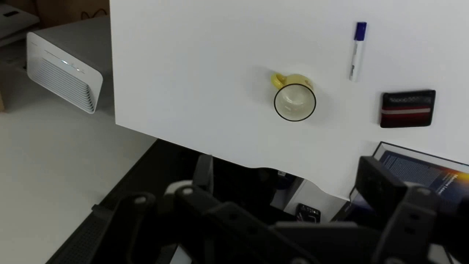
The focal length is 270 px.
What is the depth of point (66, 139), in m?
1.118
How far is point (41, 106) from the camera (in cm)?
120.7
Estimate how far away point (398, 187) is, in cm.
12.5
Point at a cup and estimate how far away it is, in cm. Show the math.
Position in the image: (295, 97)
Edge pixels: (291, 74), (297, 121)
Size in pixels = √((297 − 291)² + (121 − 74)²) = 47 px
Real size ≈ 11.4 cm
Depth = focal length × real size / size in pixels = 270 × 11.4 / 47 = 65.5 cm
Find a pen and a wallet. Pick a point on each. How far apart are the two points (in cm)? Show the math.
Pen: at (359, 39), depth ≈ 59.1 cm
Wallet: at (406, 106), depth ≈ 63.2 cm
Offset across the image ≈ 19.4 cm
Depth offset = 63.2 − 59.1 = 4.1 cm
Distance = √(offset across the image² + depth offset²) = √(19.4² + 4.1²) = 19.8 cm
